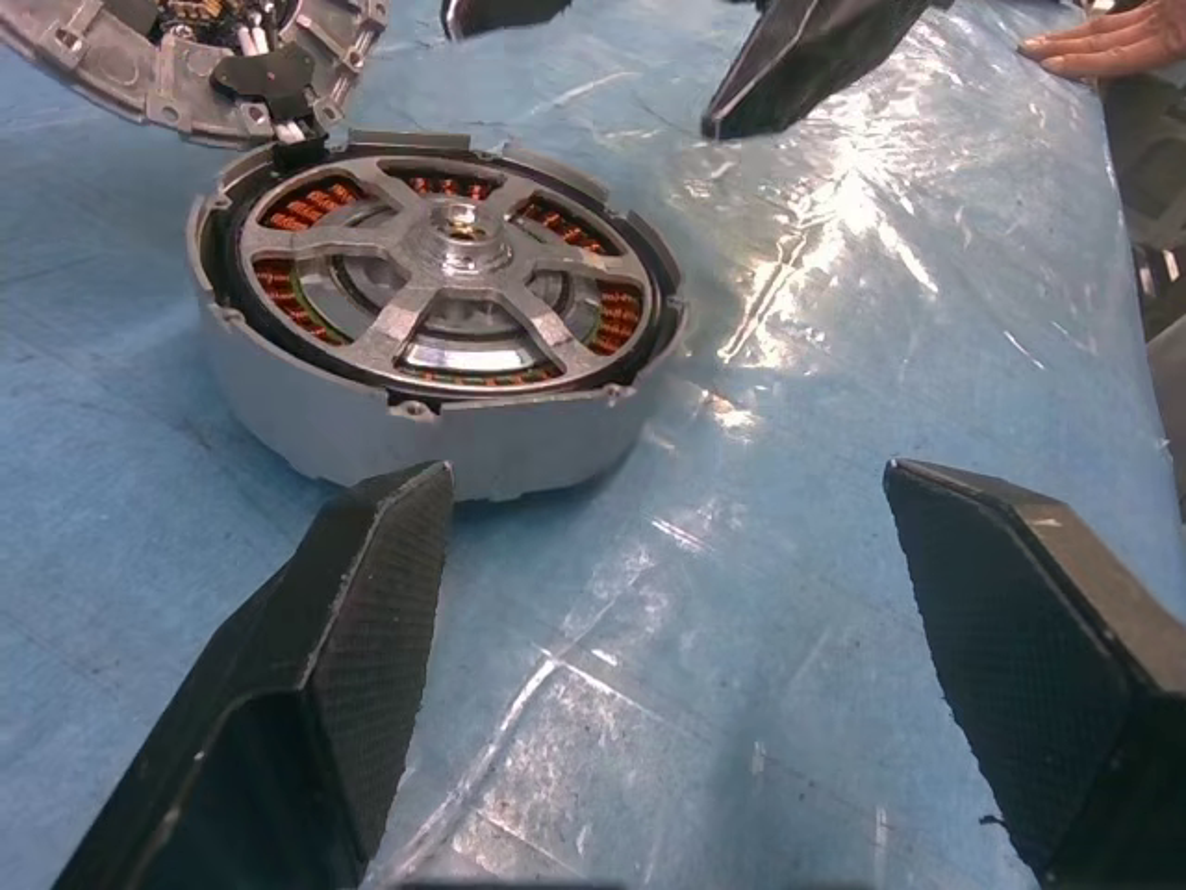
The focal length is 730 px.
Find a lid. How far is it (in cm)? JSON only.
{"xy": [228, 73], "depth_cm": 13.6}
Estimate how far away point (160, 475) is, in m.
0.127
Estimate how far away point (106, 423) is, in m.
0.130
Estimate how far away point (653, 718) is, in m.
0.123
